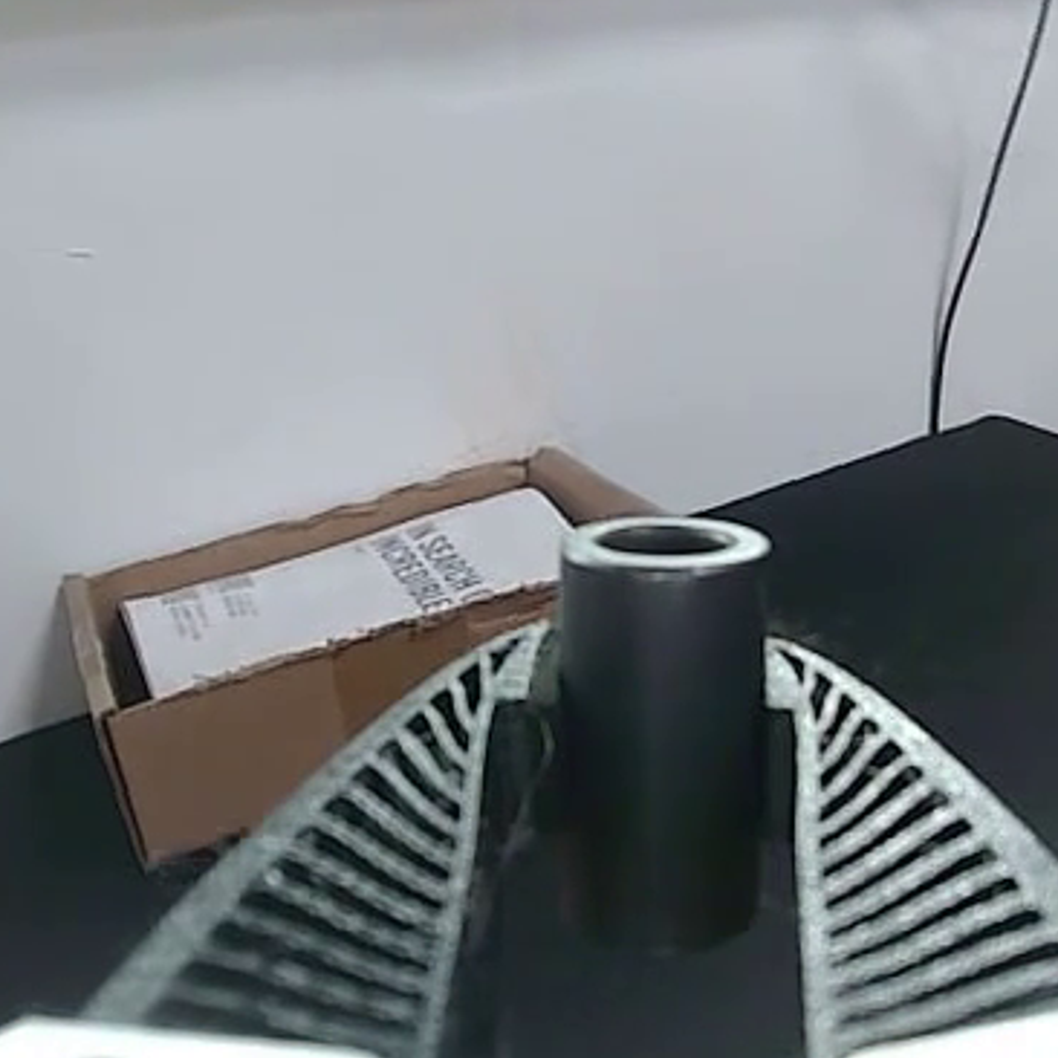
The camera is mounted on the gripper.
How far into the scene is the upright black sleeve, counting from the camera? Report lengths in cm. 11.9 centimetres
Not the length, the width: how wide is the upright black sleeve? Report lengths in cm. 2.0 centimetres
How long is the upright black sleeve please? Report lengths in cm. 4.0 centimetres
